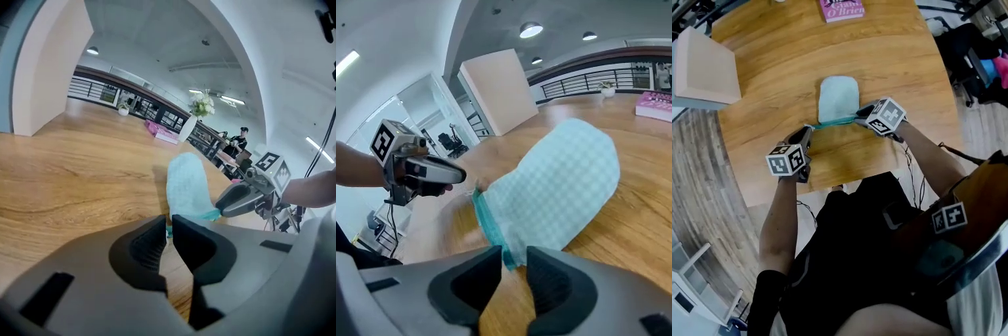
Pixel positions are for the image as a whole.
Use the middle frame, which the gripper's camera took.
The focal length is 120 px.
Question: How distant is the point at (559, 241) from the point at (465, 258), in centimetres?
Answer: 9.1 centimetres

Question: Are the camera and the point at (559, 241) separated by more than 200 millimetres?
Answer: no

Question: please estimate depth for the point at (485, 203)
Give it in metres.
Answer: 0.186 metres

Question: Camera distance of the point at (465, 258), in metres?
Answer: 0.069 metres

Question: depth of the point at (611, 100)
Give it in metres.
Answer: 0.348 metres

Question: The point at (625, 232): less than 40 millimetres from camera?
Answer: no

